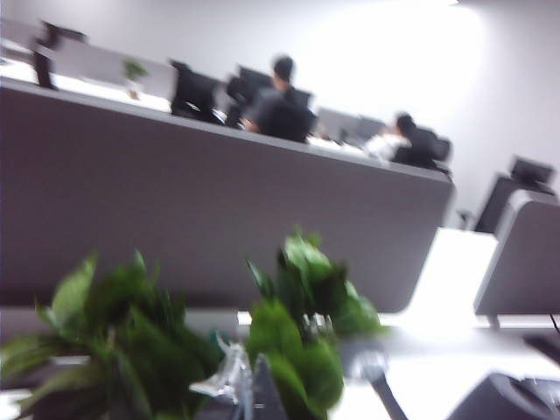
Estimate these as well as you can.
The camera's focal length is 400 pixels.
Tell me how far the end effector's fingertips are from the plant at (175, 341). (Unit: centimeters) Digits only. 23.5
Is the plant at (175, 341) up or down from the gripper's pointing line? down
